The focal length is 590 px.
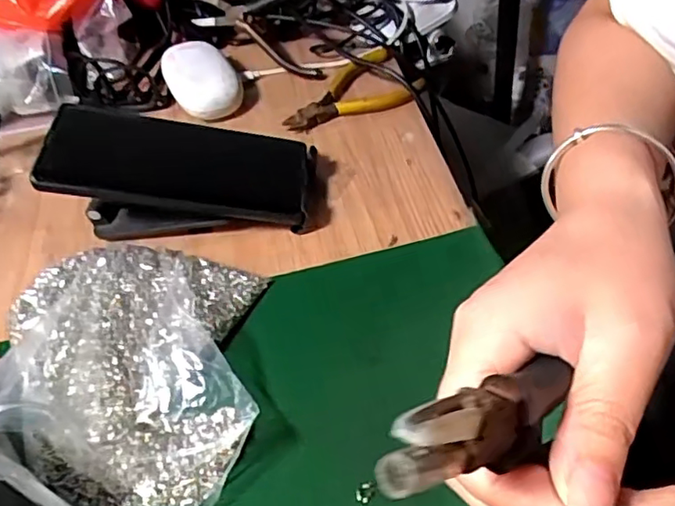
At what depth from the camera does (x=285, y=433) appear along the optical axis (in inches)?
12.56

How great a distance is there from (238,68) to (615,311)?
0.458 m

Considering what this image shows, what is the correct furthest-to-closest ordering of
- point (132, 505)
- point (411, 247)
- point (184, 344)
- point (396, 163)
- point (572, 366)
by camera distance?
point (396, 163) → point (411, 247) → point (184, 344) → point (132, 505) → point (572, 366)

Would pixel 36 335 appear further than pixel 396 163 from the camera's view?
No

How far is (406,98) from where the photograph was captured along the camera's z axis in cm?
48.0

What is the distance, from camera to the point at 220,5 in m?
0.547

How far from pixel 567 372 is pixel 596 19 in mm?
227

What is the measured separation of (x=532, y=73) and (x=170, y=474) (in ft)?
4.225

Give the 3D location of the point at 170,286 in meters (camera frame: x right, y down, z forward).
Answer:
(-0.097, 0.020, 0.362)

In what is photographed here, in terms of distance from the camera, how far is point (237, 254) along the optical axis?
40.7cm

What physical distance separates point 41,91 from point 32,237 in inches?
5.79

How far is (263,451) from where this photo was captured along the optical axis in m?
0.315

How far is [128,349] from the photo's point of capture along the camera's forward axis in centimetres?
34.0

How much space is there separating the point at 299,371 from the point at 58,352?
131 mm

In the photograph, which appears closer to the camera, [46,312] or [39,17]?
[46,312]

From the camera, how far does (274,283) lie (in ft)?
1.254

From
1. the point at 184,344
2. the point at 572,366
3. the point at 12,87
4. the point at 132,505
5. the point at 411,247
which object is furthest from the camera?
the point at 12,87

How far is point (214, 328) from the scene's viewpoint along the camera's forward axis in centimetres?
35.2

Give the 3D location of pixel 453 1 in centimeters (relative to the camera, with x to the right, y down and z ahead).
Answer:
(11.4, -24.5, 56.7)

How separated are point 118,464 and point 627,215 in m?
0.269

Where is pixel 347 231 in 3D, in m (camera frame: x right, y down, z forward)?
(0.008, -0.015, 0.406)

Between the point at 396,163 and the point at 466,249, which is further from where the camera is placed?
the point at 396,163

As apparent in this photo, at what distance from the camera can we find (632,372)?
0.506ft
